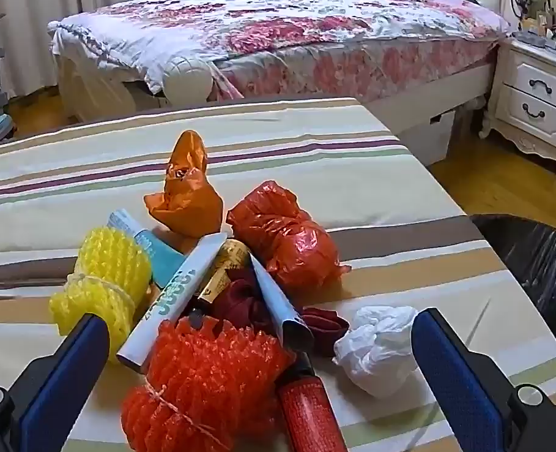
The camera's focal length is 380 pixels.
Check: the point at column 268, row 75 nearer than 190 cm to camera? True or false?
true
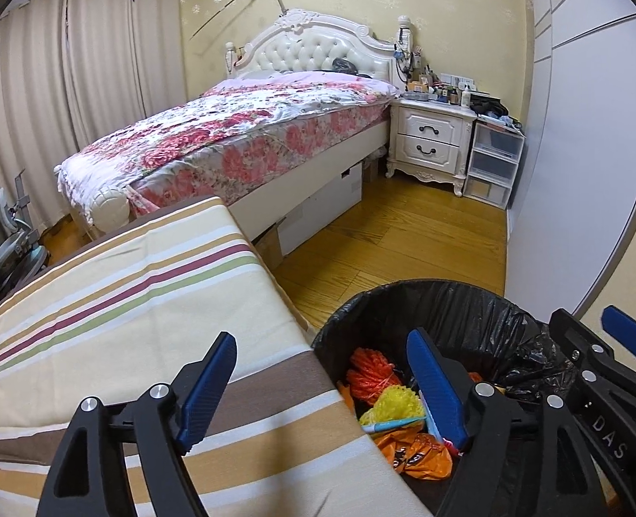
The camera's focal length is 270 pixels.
Check: the point at column 415, row 430 nearer than 10 cm to camera? True or false?
false
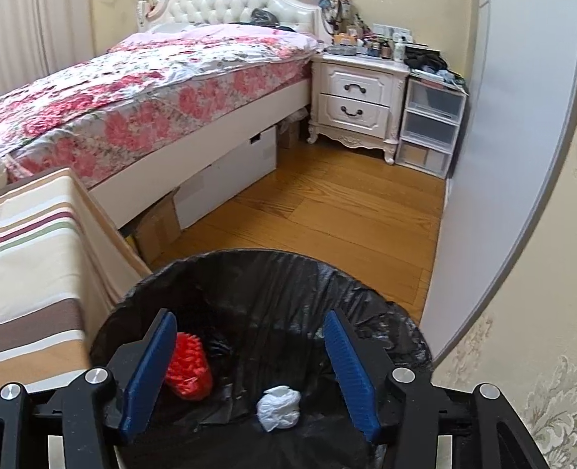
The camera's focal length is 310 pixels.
Check: the point at column 376, row 238 nearer than 70 cm to camera? True or false?
false
